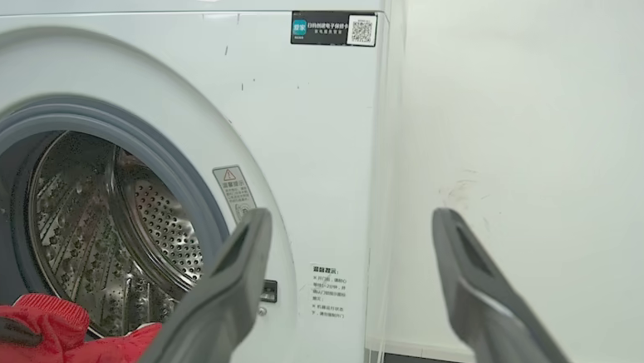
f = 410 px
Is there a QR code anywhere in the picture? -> Yes, there is.
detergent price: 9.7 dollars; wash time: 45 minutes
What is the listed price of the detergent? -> The detergent is listed at 9.7 dollars.
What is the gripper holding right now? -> Nothing, it's empty.
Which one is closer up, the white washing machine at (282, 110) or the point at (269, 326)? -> The white washing machine at (282, 110) is nearer the lens.
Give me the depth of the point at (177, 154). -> I'd estimate 15.3 inches.
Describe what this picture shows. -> A gripper's two grey fingers are in front of a white front-loading washing machine with its metal drum visible, with red fabric at the lower left and a plain pale wall on the right.
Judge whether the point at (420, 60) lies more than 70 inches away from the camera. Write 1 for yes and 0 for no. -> 0
